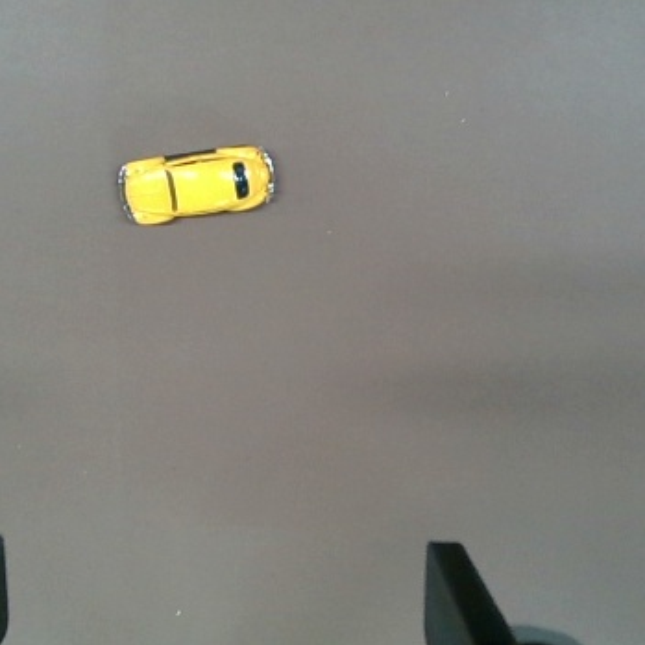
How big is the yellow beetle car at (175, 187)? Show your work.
Physical span ~ 11.3 cm
Edge pixels: (121, 196), (274, 172)
Span in the image = sqrt((274 - 121)**2 + (196 - 172)**2) = 155 px
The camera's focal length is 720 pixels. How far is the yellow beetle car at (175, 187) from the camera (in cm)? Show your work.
Distance = focal length * physical span / span in the image = 720 * 11.3 / 155 = 52.5 cm
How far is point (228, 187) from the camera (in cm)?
50.7
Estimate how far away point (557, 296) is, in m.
0.562
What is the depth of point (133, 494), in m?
0.603
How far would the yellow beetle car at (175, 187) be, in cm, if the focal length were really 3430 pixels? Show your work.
Distance = focal length * physical span / span in the image = 3430 * 11.3 / 155 = 250.1 cm
